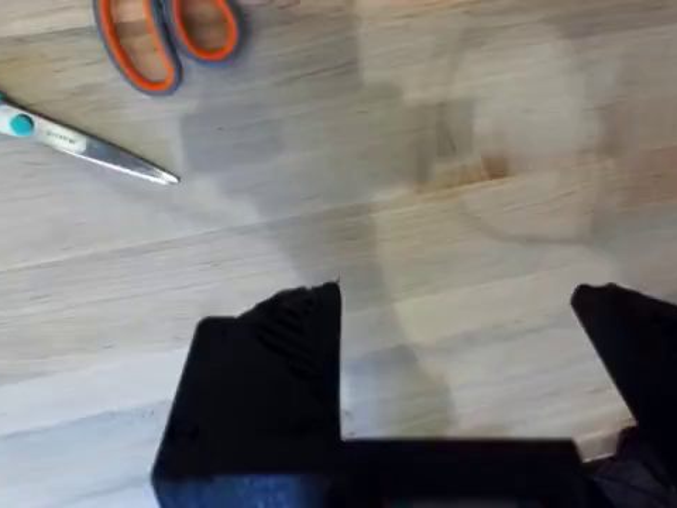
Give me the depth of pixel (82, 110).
31.0 cm from the camera.
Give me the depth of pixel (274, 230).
37.0 cm from the camera.
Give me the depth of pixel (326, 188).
36.3 cm from the camera.
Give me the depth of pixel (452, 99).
35.0 cm from the camera.
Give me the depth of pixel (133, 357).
39.5 cm from the camera.
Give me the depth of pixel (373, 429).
48.1 cm from the camera.
